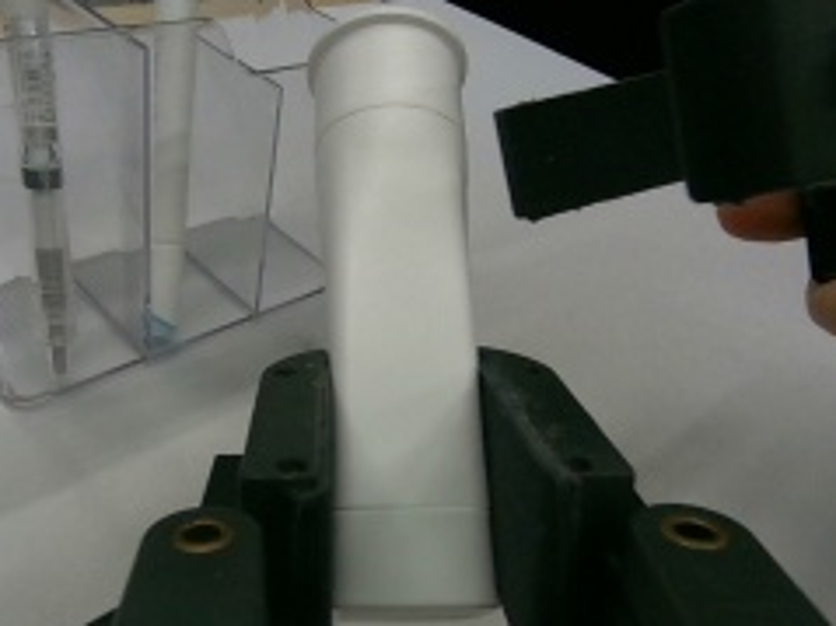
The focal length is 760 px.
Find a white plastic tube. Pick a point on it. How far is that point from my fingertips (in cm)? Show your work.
Where the fingertips would meet: pixel (404, 411), depth ≈ 11.4 cm
White plastic tube: pixel (386, 64), depth ≈ 10.2 cm
Forward = object depth − fingertip depth = 10.2 − 11.4 = -1.2 cm
Right of the fingertips ≈ -0.3 cm
Down from the fingertips ≈ -4.7 cm
Straight-line distance = √(forward² + right² + down²) = √((-1.2)² + (-0.3)² + (-4.7)²) = 4.9 cm
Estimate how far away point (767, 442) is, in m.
0.25
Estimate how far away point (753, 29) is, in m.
0.09
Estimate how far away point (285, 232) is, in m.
0.24
